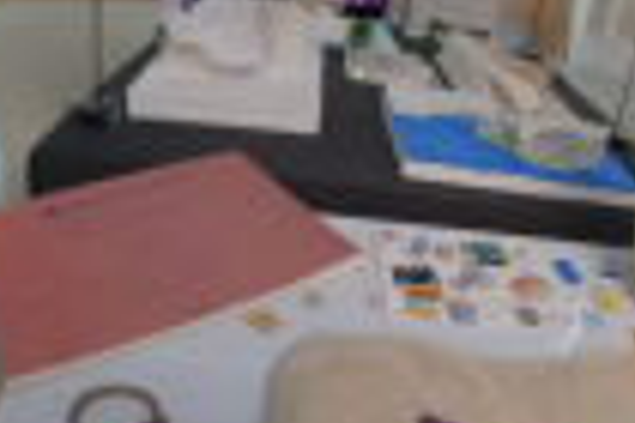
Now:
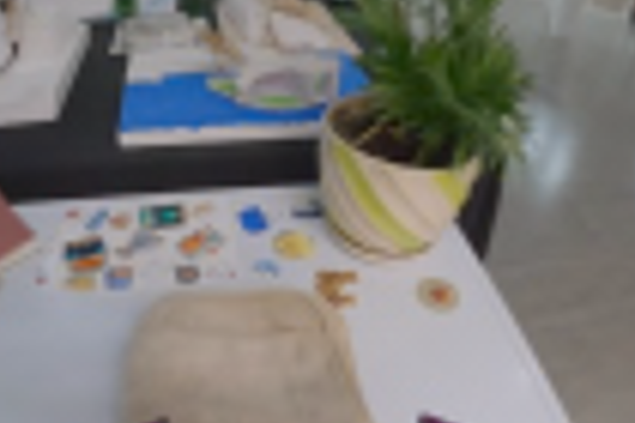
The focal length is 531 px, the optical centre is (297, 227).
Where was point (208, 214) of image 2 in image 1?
[527, 259]
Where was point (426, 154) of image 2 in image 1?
out of view
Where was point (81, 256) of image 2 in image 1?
[412, 283]
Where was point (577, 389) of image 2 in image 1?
out of view
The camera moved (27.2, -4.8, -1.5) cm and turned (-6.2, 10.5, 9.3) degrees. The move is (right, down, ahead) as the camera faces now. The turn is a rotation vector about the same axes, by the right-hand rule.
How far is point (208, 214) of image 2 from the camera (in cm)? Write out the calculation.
Same point in image 1: (527, 259)
Lens distortion: too large to triangulate
Depth ≈ 65.2 cm
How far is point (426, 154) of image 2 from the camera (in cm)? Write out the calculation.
Same point in image 1: out of view, so can't triangulate
Depth ≈ 54.7 cm
